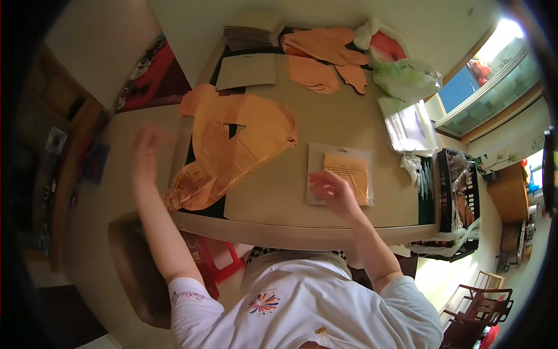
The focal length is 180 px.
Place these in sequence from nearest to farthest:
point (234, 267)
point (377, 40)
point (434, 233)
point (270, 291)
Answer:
point (270, 291) → point (434, 233) → point (377, 40) → point (234, 267)

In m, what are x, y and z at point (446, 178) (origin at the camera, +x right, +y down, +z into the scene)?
(0.633, 0.022, 0.479)

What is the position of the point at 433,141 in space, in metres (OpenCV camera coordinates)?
(0.573, -0.120, 0.495)

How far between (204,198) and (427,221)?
28.17 inches

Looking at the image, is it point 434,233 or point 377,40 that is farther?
point 377,40

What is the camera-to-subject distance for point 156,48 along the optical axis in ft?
4.657

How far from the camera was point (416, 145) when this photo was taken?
488 millimetres

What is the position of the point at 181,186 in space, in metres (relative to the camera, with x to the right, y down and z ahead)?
(-0.282, 0.038, 0.433)

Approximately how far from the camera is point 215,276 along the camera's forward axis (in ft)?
2.195

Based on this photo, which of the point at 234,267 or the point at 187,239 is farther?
the point at 234,267

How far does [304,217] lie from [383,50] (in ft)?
2.694

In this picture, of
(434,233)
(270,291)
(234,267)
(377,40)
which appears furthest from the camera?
(234,267)

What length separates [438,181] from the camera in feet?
1.626

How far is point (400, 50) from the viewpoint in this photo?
0.568 meters

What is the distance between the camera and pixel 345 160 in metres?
0.474

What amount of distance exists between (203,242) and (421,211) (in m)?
0.868

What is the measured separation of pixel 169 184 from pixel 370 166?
0.584m

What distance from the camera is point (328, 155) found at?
476 millimetres

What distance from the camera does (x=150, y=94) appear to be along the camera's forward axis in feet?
4.316

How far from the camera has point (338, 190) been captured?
345 mm

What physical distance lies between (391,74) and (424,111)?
0.228m

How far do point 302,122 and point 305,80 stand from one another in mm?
174
